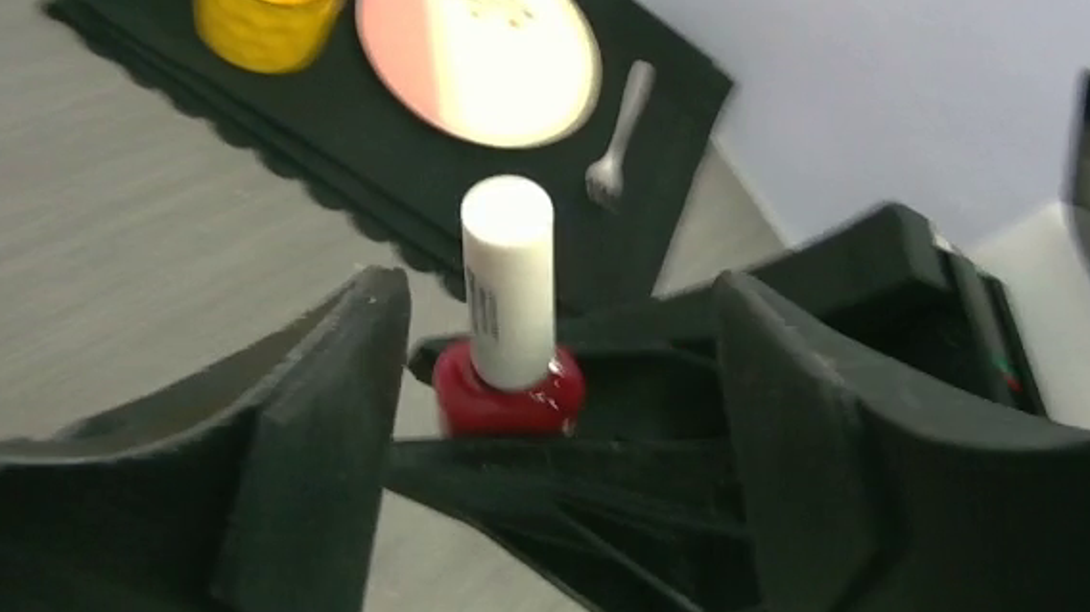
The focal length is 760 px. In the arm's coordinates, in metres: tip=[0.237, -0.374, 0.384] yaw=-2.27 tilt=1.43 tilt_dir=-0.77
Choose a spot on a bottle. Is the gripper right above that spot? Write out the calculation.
Bottle: at (503, 382)
Going straight down, the gripper lands at: (272, 520)
Offset right in the image ≈ -0.006 m, ignoring height (the point only appears right of the landing spot because of the viewpoint)
Offset up in the image ≈ -0.016 m, ignoring height (the point only appears above the landing spot because of the viewpoint)
Image right, in the arm's axes = (cos(yaw), sin(yaw)) = (cos(-2.27), sin(-2.27)) = (-0.644, -0.765)
Image up, in the arm's axes = (-sin(yaw), cos(yaw)) = (0.765, -0.644)
Move = offset right * image right + offset up * image up = -0.006 * (-0.644, -0.765) + (-0.016) * (0.765, -0.644) = (-0.008, 0.015) m
Target = tip + move = (0.237, -0.374) + (-0.008, 0.015) = (0.229, -0.359) m
Length of the move = sqrt((-0.008)^2 + 0.015^2) = 0.017 m
Lined up (within 0.02 m)? 0.017 < 0.02, so yes
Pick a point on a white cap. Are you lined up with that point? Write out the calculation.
White cap: at (507, 210)
Going straight down, the gripper lands at: (272, 520)
Offset right in the image ≈ -0.023 m, ignoring height (the point only appears right of the landing spot because of the viewpoint)
Offset up in the image ≈ -0.001 m
Image right, in the arm's axes = (cos(yaw), sin(yaw)) = (cos(-2.27), sin(-2.27)) = (-0.644, -0.765)
Image up, in the arm's axes = (-sin(yaw), cos(yaw)) = (0.765, -0.644)
Move = offset right * image right + offset up * image up = -0.023 * (-0.644, -0.765) + (-0.001) * (0.765, -0.644) = (0.014, 0.018) m
Target = tip + move = (0.237, -0.374) + (0.014, 0.018) = (0.251, -0.356) m
Length of the move = sqrt(0.014^2 + 0.018^2) = 0.023 m
Lined up (within 0.02 m)? 0.023 >= 0.02, so no
